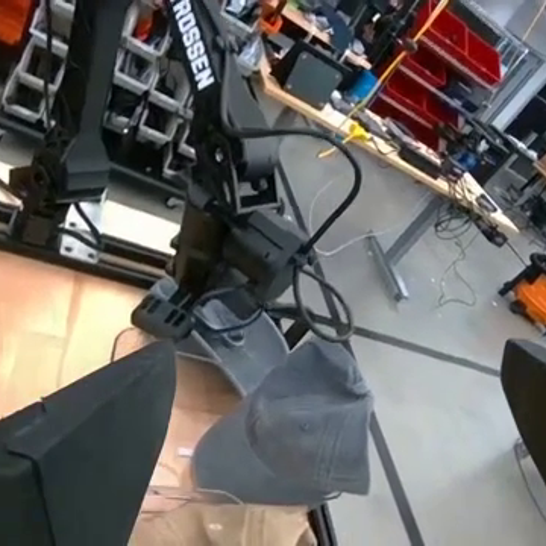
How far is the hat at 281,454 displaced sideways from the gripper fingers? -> Probably 1.8 centimeters to the left.
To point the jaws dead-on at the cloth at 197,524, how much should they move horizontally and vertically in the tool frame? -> Move the gripper 7.9 centimeters to the left and 24.8 centimeters down.
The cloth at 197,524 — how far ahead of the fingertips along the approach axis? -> 18.1 centimeters forward.
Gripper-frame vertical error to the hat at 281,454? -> The up/down move of the end effector in its own frame that lines it up with the hat at 281,454 is 25.9 centimeters down.
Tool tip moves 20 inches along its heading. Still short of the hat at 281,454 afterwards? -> nope
